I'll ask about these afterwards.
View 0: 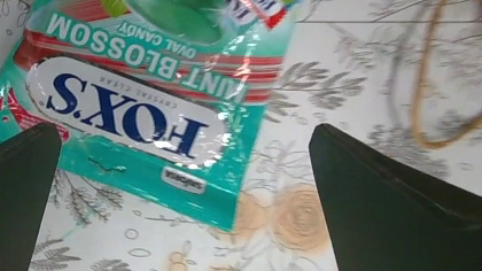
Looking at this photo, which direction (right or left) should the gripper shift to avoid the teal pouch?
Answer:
right
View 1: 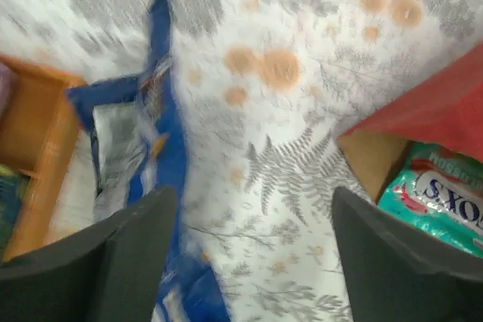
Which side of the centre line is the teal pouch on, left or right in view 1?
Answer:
right
